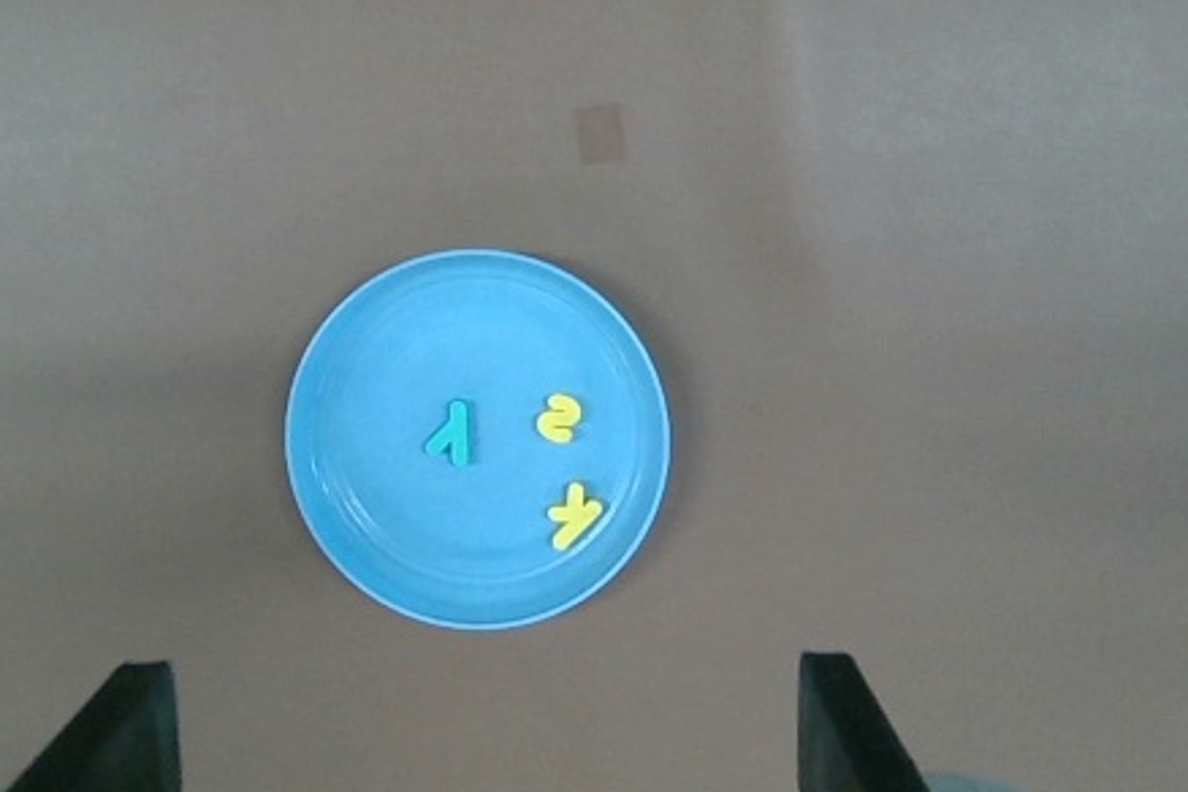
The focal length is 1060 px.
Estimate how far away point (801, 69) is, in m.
0.54
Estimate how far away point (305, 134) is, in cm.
55.6
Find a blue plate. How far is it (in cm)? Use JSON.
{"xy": [427, 457], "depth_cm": 56.0}
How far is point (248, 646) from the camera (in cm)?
57.6
